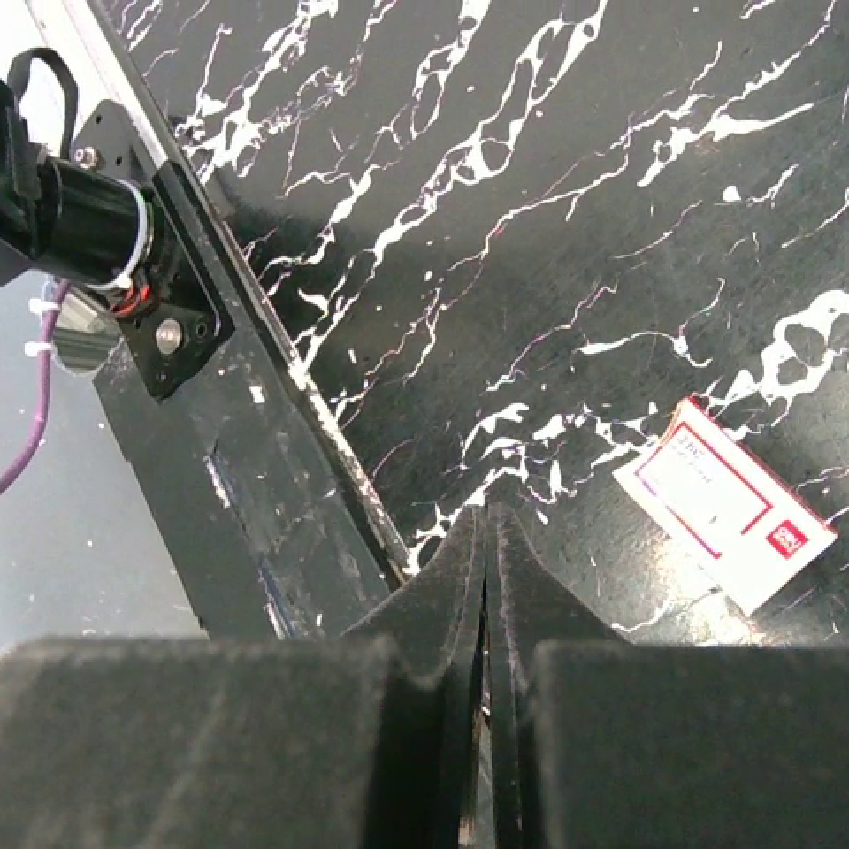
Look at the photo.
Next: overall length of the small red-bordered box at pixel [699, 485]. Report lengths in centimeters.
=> Looks like 6.2 centimeters.
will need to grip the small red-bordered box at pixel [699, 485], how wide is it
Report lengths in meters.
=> Just about 0.037 meters.
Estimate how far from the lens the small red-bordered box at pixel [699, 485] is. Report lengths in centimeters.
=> Somewhere near 24.1 centimeters.
